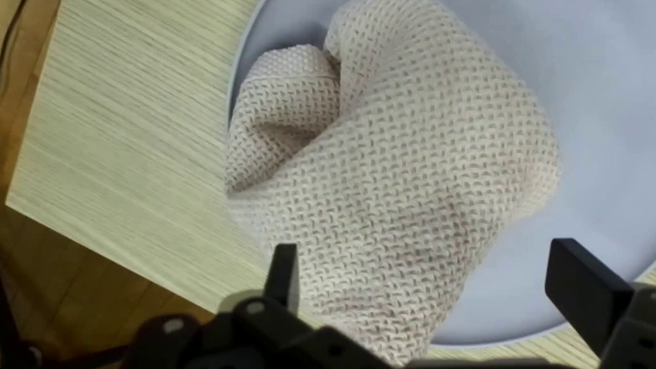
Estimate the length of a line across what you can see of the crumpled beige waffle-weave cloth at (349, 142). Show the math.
Real size ≈ 14.7 cm
Endpoints: (254, 65), (485, 252)
Size in pixels = √((485 - 254)² + (252 - 65)²) = 297 px
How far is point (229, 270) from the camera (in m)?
0.319
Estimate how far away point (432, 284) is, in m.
0.188
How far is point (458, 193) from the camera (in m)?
0.192
